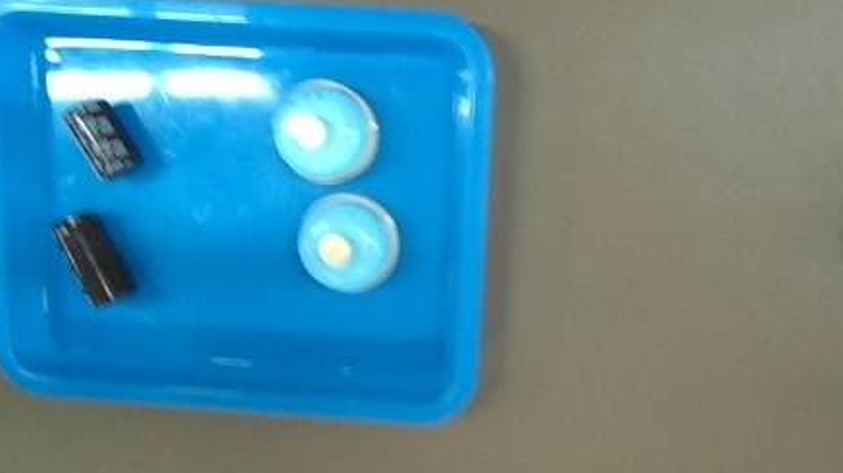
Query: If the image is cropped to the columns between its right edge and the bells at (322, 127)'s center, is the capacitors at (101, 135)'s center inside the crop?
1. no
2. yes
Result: 1.
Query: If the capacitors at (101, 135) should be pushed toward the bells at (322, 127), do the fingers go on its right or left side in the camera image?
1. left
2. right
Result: 1.
